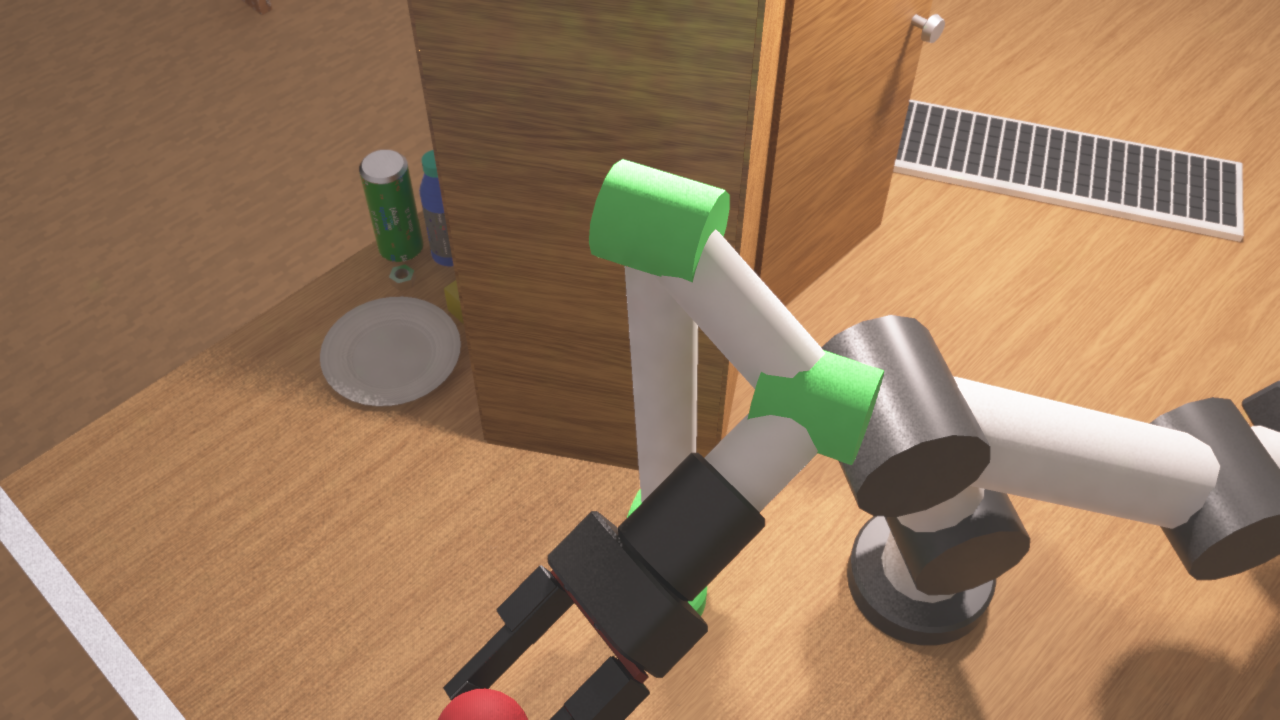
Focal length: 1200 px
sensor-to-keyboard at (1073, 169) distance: 1.48 meters
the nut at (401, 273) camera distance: 1.38 meters
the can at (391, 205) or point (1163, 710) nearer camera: point (1163, 710)
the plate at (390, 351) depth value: 1.31 meters
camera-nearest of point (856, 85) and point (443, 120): point (443, 120)
